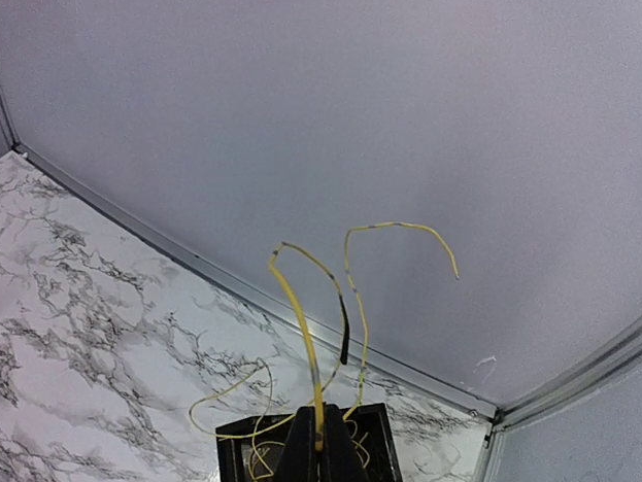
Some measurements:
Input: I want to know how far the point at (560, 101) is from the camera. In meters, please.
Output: 0.193 meters
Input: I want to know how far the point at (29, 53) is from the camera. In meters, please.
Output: 0.402 meters
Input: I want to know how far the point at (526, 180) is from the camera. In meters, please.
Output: 0.241 meters
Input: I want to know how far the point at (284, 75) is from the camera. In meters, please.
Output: 0.275 meters
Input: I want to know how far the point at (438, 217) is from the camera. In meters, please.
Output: 0.302 meters
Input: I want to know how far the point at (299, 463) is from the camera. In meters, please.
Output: 0.065 meters
